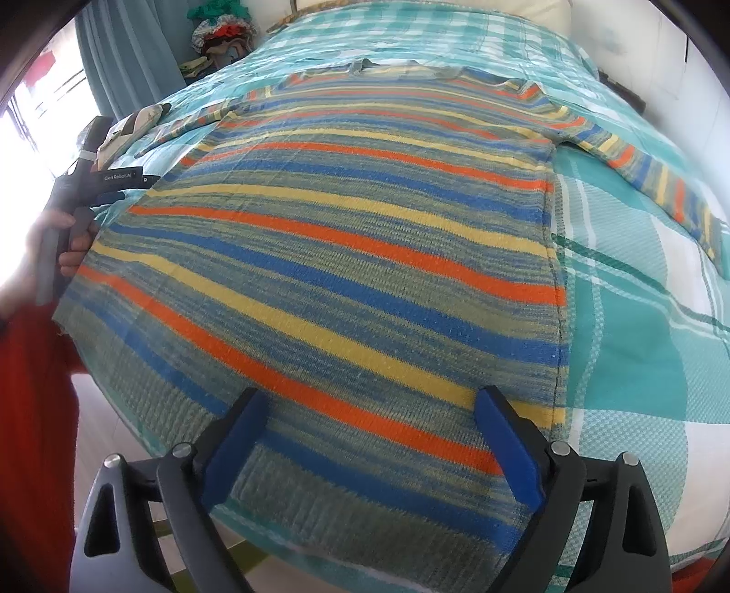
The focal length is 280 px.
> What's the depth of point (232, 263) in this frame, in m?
roughly 0.14 m
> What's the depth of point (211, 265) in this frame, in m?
roughly 0.14 m
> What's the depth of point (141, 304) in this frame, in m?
roughly 0.13 m
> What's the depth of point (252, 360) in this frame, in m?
roughly 0.11 m
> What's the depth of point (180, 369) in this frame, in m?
roughly 0.11 m
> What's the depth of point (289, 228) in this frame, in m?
roughly 0.14 m
